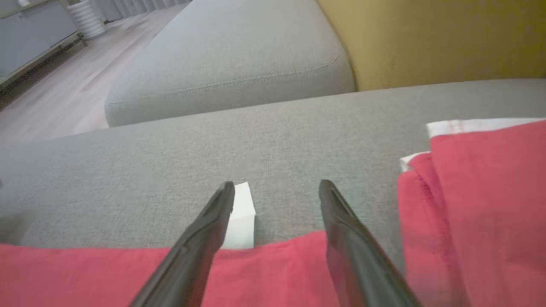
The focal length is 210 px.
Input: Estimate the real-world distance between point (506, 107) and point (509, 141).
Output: 174 millimeters
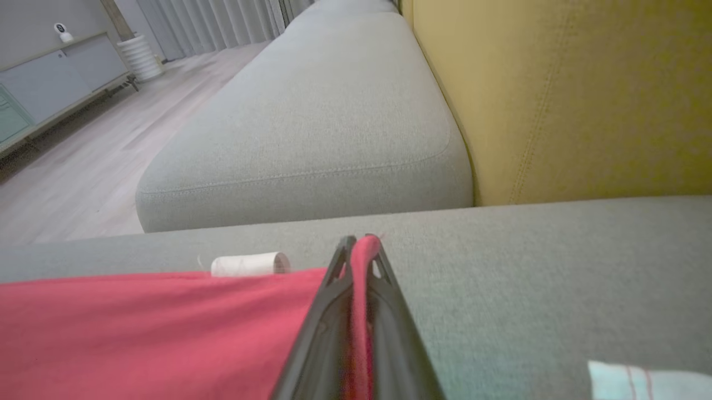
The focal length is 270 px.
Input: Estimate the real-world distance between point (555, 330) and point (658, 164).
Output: 267 millimeters
